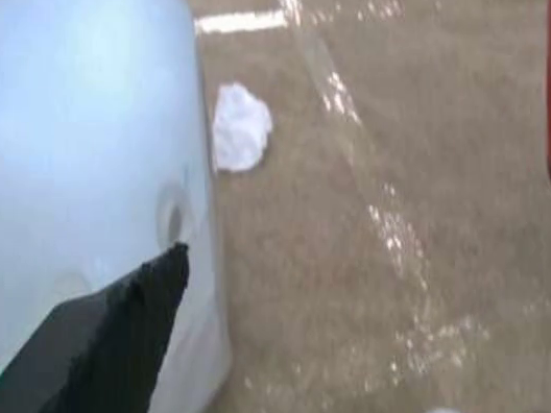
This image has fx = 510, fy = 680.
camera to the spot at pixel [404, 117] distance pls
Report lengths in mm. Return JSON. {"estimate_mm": 713}
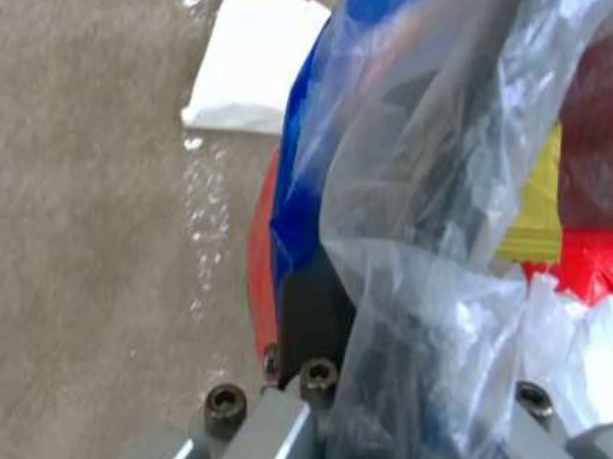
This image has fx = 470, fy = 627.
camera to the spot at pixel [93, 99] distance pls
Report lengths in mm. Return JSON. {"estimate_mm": 441}
